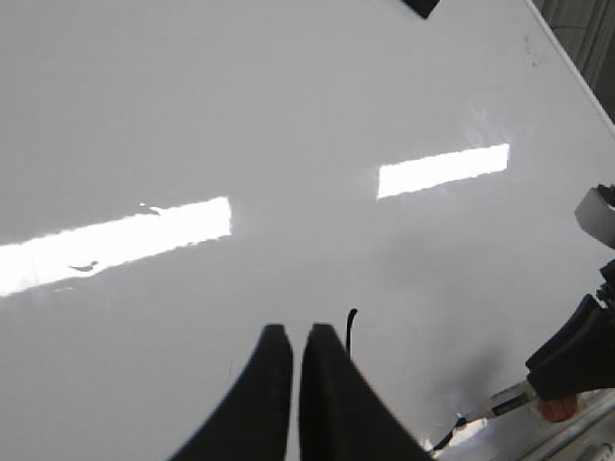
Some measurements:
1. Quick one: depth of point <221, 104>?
47.6 centimeters
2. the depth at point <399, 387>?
44.1 centimeters
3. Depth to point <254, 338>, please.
39.4 centimeters
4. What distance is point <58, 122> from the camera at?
39.0 centimeters
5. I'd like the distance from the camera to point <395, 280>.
48.9 centimeters
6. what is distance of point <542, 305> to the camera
57.4 centimeters
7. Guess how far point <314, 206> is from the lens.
47.9 centimeters
